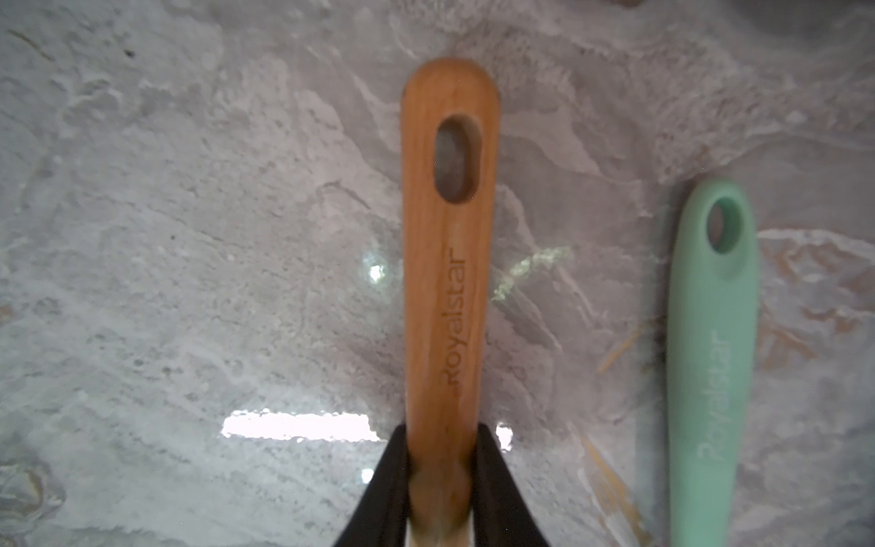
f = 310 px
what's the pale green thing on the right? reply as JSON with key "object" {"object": "utensil handle"}
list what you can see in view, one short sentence A wooden handle, a green handle and dark gripper tips are in view over a grey marbled surface.
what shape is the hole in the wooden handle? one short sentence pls The hole is an elongated oval.
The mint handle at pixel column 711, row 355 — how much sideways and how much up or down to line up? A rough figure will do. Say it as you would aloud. Three inches right, one inch up.
